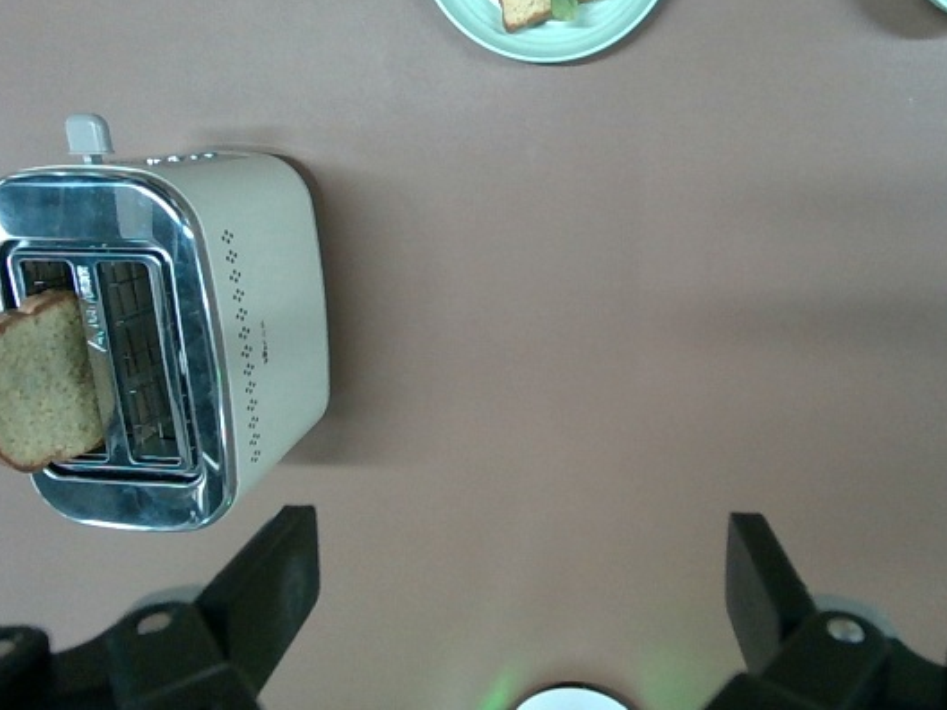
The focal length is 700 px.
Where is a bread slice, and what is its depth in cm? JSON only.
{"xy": [43, 377], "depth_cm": 43.5}
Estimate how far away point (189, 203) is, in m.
0.429
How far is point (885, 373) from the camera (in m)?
0.584
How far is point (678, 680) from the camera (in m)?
0.678
